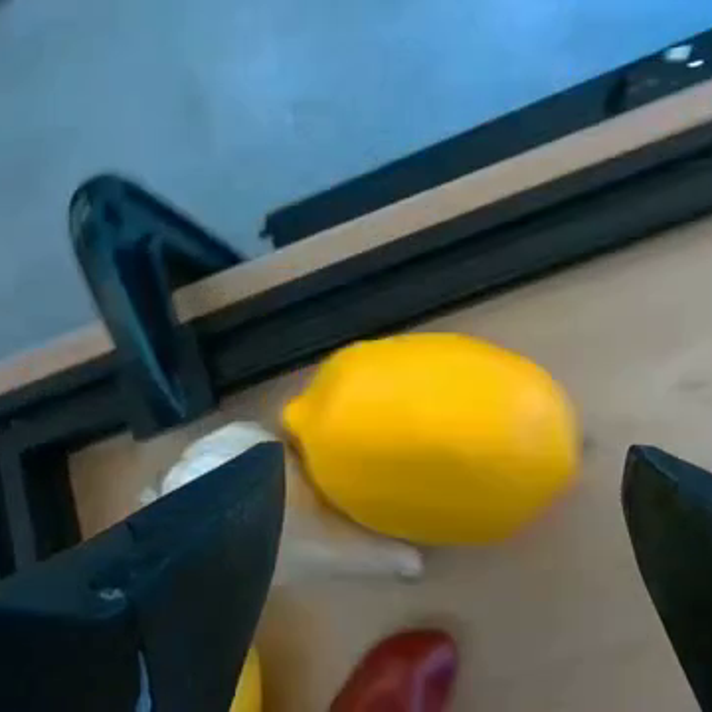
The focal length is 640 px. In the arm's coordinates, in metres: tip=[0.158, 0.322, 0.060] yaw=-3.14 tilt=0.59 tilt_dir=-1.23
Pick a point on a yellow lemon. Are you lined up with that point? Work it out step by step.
Yellow lemon: at (434, 436)
Going straight down, the gripper lands at: (480, 479)
Error right in the image ≈ -0.010 m
Error up in the image ≈ 0.010 m
Image right, in the arm's axes = (cos(yaw), sin(yaw)) = (cos(-3.14), sin(-3.14)) = (-1.000, -0.002)
Image up, in the arm's axes = (-sin(yaw), cos(yaw)) = (0.002, -1.000)
Move = error right × image right + error up × image up = -0.010 × (-1.000, -0.002) + 0.010 × (0.002, -1.000) = (0.010, -0.010) m
Goal = tip + move = (0.158, 0.322) + (0.010, -0.010) = (0.168, 0.312) m
Distance to move = √(0.010² + (-0.010)²) = 0.014 m
Lined up (within 0.02 m)? 0.014 < 0.02, so yes
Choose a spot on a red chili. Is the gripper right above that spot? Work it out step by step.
Red chili: at (394, 671)
Going straight down, the gripper lands at: (480, 479)
Error right in the image ≈ -0.024 m
Error up in the image ≈ -0.047 m
Image right, in the arm's axes = (cos(yaw), sin(yaw)) = (cos(-3.14), sin(-3.14)) = (-1.000, -0.002)
Image up, in the arm's axes = (-sin(yaw), cos(yaw)) = (0.002, -1.000)
Move = error right × image right + error up × image up = -0.024 × (-1.000, -0.002) + (-0.047) × (0.002, -1.000) = (0.024, 0.047) m
Goal = tip + move = (0.158, 0.322) + (0.024, 0.047) = (0.182, 0.369) m
Distance to move = √(0.024² + 0.047²) = 0.053 m
Lined up (within 0.02 m)? 0.053 ≥ 0.02, so no
